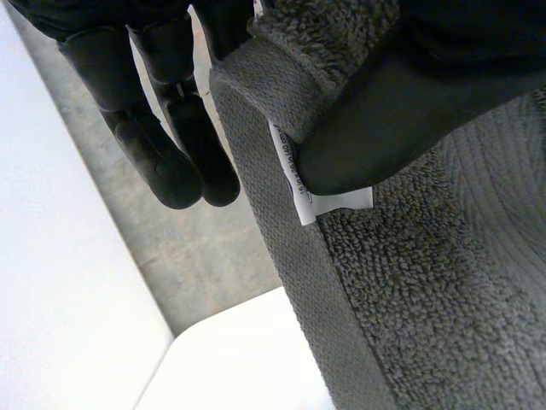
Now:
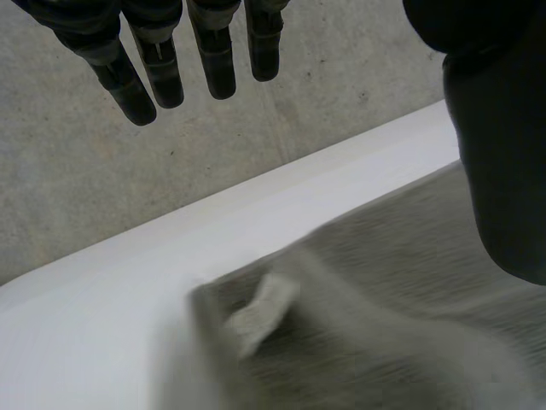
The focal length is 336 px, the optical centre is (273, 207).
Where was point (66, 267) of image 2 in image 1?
[236, 321]
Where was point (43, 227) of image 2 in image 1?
[215, 278]
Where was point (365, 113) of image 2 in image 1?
out of view
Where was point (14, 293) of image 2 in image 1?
[194, 343]
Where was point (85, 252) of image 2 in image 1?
[251, 305]
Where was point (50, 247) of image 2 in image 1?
[220, 297]
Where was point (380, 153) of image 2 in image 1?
out of view
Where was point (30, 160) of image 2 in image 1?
[206, 216]
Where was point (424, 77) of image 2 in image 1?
out of view
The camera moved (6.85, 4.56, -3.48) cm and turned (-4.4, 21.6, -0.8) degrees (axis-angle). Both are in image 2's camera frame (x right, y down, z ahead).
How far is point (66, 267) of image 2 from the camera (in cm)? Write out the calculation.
Same point in image 1: (236, 321)
Lens distortion: small
Corrected for the turn = (236, 321) rotated by (4.4, -21.6, 0.8) degrees = (96, 303)
Disparity in y = 303 − 267 = 36 px
Pixels from centre = 303 − 207 = 96 px
Depth = (focal length × move down − pixels from centre × move ahead) ÷ disparity = (336 × 4.56 − 96 × (-3.48)) ÷ 36 = (1532.16 − (-334.08)) ÷ 36 = 1866.24 ÷ 36 = 51.8 cm
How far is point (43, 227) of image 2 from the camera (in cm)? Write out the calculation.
Same point in image 1: (215, 278)
Lens distortion: small
Corrected for the turn = (215, 278) rotated by (4.4, -21.6, 0.8) degrees = (69, 258)
Disparity in y = 258 − 227 = 31 px
Pixels from centre = 258 − 207 = 51 px
Depth = (focal length × move down − pixels from centre × move ahead) ÷ disparity = (336 × 4.56 − 51 × (-3.48)) ÷ 31 = (1532.16 − (-177.48)) ÷ 31 = 1709.64 ÷ 31 = 55.1 cm
